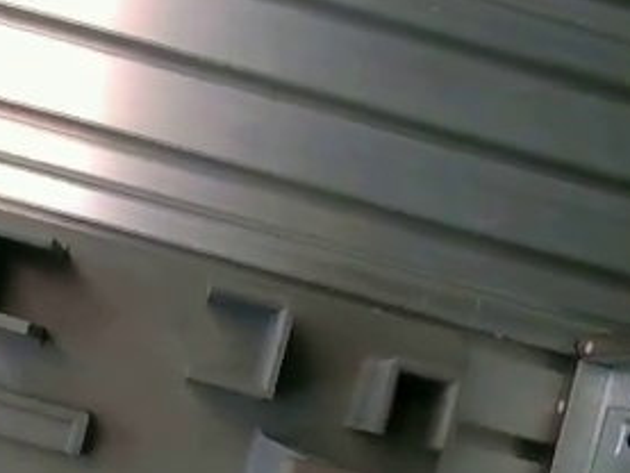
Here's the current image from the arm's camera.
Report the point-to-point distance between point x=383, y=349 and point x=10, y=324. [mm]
152

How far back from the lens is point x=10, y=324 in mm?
315

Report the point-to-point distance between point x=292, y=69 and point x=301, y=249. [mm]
76

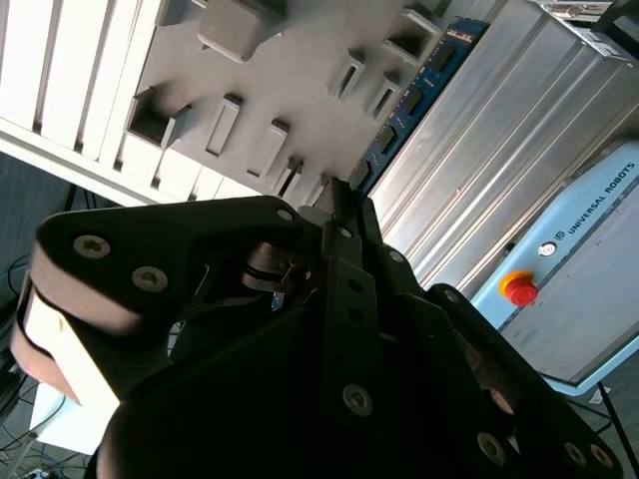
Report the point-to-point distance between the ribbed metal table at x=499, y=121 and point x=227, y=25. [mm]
269

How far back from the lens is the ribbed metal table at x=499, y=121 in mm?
364

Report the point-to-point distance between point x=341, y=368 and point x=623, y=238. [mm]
443

